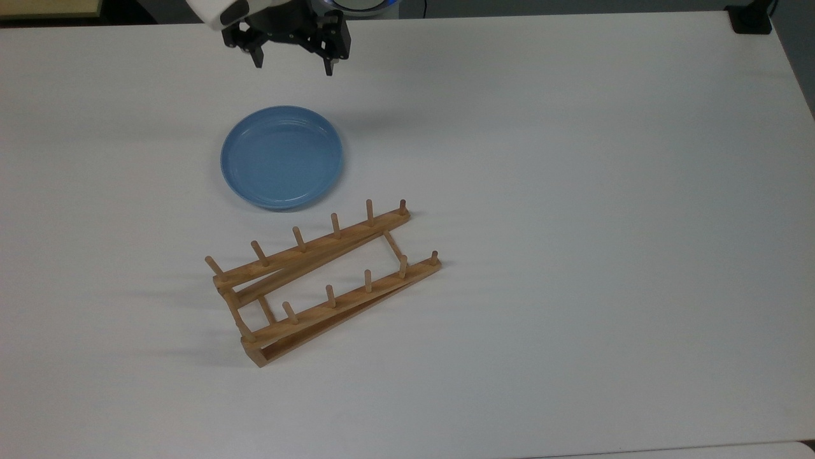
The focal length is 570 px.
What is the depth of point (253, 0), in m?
0.556
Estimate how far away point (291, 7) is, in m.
0.598
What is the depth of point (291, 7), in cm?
60.0
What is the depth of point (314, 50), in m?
0.684
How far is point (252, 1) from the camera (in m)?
0.556
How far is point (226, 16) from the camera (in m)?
0.555
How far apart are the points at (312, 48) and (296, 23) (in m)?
0.058
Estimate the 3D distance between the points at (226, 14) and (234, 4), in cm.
1.3
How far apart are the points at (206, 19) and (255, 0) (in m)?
0.051
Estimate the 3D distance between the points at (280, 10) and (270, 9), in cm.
1.1
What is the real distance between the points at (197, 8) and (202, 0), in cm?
0.9
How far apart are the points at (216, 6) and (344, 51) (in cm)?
18.1
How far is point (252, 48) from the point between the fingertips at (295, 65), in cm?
6.4
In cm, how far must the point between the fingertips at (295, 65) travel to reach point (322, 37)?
7.0
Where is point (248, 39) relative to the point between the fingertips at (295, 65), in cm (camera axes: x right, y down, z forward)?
-4.9, -1.8, -4.6
